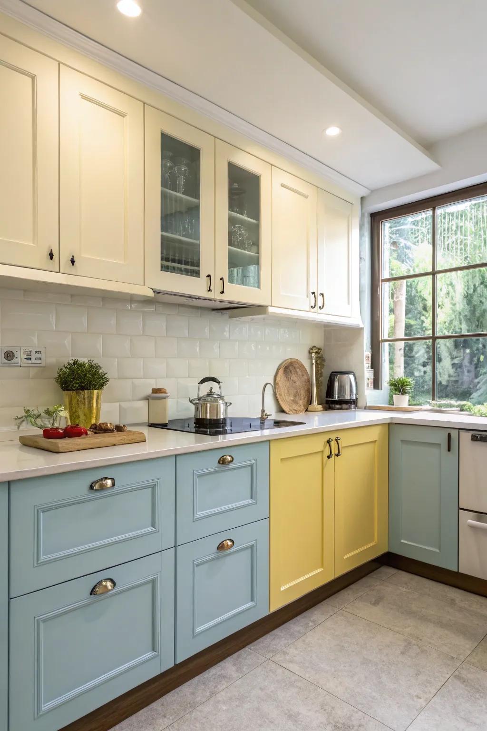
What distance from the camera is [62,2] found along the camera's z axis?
5.26 ft

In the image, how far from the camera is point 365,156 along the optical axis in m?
2.85

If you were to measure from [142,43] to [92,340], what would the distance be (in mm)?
1218

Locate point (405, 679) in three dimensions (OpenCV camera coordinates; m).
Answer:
(0.62, 1.20, 1.81)

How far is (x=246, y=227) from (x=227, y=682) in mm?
2039

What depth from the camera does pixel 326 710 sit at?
64.3 inches

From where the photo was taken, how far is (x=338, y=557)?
8.07 feet

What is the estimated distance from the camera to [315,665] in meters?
1.88

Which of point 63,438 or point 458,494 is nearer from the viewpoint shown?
point 63,438

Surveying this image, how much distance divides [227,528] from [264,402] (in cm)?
102

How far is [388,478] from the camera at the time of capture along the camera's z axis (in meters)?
2.84

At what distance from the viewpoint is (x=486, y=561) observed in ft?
8.02

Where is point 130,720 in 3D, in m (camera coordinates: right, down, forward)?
(-0.38, 1.18, 1.57)

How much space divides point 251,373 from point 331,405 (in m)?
0.76

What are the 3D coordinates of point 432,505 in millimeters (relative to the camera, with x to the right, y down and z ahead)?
(1061, 785, 2654)

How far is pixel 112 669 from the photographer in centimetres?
149

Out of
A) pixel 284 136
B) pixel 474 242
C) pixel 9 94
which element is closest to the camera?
pixel 9 94

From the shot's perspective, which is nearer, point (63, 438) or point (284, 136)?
point (63, 438)

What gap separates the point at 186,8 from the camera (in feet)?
5.46

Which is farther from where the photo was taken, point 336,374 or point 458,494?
point 336,374

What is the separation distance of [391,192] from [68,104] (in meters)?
2.32

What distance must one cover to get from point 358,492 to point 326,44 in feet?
7.23

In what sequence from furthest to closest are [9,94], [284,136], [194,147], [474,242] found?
[474,242], [284,136], [194,147], [9,94]
